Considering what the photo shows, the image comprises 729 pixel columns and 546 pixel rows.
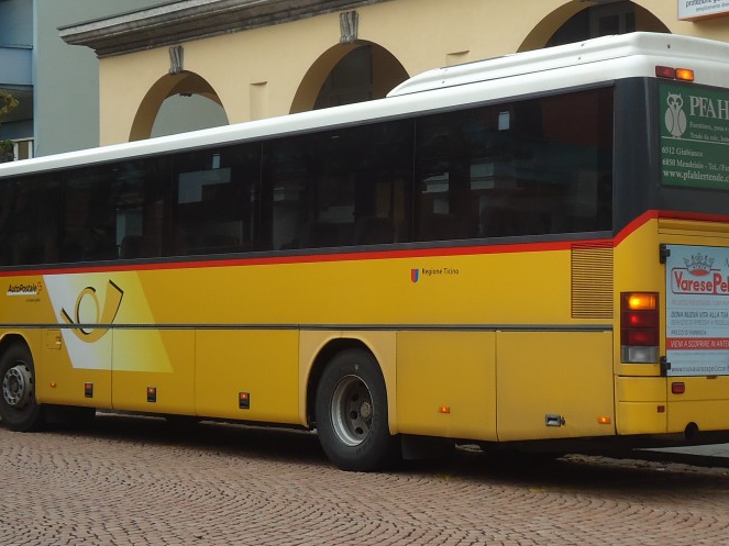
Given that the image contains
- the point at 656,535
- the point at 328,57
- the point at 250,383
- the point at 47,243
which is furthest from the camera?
the point at 328,57

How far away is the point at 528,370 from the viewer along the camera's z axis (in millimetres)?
11997

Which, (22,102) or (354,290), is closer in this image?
(354,290)

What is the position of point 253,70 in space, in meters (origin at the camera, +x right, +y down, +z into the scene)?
(-1.85, -3.36, 26.30)

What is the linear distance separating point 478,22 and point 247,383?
8.69 metres

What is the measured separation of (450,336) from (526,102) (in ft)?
6.59

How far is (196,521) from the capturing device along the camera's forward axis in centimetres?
1071

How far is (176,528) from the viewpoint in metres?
10.3

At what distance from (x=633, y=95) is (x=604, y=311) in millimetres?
1564

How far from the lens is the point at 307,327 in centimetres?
1427

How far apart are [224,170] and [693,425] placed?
5.77m

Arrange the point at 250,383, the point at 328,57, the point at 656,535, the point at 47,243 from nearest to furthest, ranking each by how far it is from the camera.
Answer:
1. the point at 656,535
2. the point at 250,383
3. the point at 47,243
4. the point at 328,57

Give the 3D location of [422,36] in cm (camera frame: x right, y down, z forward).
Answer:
(85, -344, 2297)

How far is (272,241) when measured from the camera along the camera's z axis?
14.7 meters

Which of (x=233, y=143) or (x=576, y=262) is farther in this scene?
(x=233, y=143)

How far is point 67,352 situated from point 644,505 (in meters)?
8.31

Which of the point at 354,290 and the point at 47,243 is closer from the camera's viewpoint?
the point at 354,290

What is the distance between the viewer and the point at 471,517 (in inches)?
423

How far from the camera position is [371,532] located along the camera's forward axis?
395 inches

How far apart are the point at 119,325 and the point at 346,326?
3976 millimetres

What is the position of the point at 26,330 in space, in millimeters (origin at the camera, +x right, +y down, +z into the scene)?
(-3896, 656, 18453)

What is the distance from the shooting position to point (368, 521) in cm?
1054

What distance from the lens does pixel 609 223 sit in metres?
11.3
